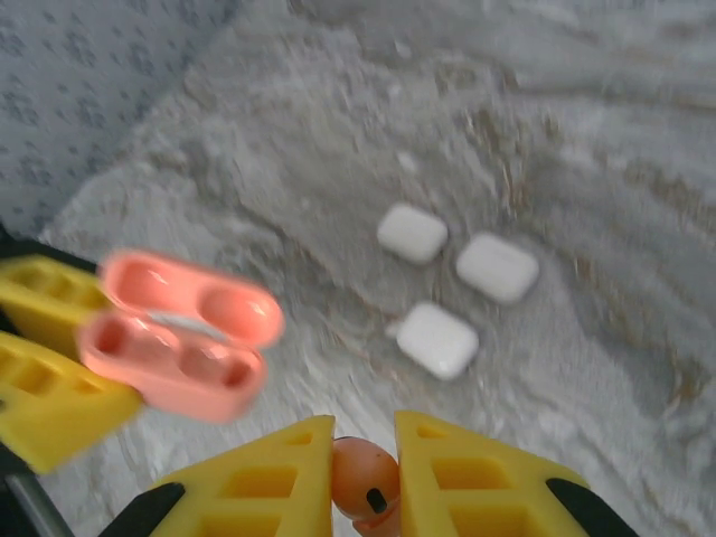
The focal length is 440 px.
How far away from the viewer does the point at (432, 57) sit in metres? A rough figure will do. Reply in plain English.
The depth is 0.50 metres.
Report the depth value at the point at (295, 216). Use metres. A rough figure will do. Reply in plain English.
Its depth is about 0.46 metres.
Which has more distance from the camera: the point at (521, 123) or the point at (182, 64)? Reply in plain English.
It would be the point at (182, 64).
